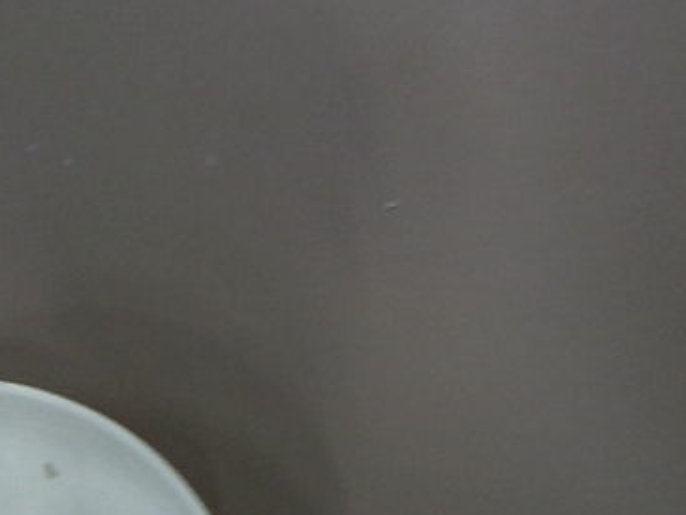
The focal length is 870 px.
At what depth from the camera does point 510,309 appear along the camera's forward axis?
1.008 ft

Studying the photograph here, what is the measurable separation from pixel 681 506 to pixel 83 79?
10.24 inches

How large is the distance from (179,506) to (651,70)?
220 millimetres

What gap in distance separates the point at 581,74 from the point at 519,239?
6.2cm

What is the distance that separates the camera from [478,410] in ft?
1.014

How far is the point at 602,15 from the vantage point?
30.1 cm

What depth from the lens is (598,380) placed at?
30.5 cm

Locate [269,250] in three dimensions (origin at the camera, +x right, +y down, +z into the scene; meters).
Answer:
(-0.026, -0.002, 0.313)

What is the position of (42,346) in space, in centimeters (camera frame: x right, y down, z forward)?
(-11.0, 3.2, 32.0)

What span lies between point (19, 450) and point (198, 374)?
6.9 centimetres

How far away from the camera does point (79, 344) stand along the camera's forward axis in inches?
12.56

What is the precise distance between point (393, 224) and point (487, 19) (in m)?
0.080

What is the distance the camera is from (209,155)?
31.4 cm

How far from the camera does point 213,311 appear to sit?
1.034 ft

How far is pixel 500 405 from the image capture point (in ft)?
1.012

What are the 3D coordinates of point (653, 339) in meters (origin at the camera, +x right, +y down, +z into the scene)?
(0.107, 0.028, 0.304)

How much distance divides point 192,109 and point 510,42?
11.7cm

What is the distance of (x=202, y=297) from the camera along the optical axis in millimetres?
315
